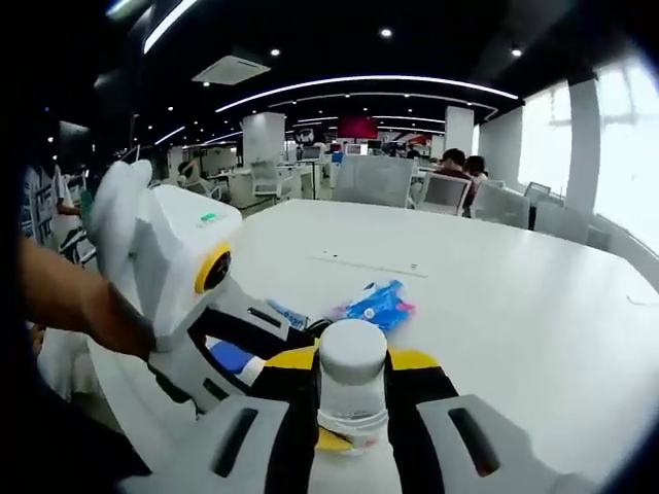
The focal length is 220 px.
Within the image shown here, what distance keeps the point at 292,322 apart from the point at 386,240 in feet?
1.450

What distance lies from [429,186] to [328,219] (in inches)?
56.28

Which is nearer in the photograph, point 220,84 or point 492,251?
point 492,251

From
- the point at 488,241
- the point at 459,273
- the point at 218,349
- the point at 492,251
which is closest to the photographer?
the point at 218,349

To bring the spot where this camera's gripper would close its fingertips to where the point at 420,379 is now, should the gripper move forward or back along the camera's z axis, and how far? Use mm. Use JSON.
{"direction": "back", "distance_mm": 53}

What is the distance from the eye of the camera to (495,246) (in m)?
0.663

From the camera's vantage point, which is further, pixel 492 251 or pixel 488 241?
pixel 488 241

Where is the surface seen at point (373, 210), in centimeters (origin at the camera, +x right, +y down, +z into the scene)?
(11.1, -19.1, 99.8)

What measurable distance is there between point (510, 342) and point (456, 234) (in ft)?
1.768

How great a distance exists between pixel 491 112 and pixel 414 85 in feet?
7.639

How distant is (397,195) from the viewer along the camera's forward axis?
1141 mm

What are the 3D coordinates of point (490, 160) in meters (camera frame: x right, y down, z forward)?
(3.655, -2.370, 4.421)

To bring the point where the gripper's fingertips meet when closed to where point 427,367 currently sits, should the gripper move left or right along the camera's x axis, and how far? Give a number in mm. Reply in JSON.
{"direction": "right", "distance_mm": 23}

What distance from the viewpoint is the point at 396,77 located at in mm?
3216

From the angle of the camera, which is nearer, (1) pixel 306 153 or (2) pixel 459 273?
(2) pixel 459 273

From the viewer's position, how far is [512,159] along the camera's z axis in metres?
3.382

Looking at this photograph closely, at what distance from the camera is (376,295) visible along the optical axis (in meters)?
0.337

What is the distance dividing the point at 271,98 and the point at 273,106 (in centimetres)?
54.4

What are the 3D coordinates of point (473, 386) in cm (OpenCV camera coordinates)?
(17.1, 18.7, 22.3)

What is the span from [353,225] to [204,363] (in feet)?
2.404

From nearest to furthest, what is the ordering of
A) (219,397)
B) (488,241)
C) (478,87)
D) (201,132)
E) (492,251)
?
(219,397) < (492,251) < (488,241) < (478,87) < (201,132)

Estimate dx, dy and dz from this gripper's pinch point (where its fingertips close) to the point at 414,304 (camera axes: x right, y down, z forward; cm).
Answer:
(11.4, 4.6, 27.0)

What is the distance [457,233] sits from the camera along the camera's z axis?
764mm

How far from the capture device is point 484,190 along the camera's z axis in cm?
152.4

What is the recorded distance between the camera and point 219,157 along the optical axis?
15.764 feet

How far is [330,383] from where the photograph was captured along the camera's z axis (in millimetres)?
96

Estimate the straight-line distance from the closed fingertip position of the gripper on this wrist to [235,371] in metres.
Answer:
0.223
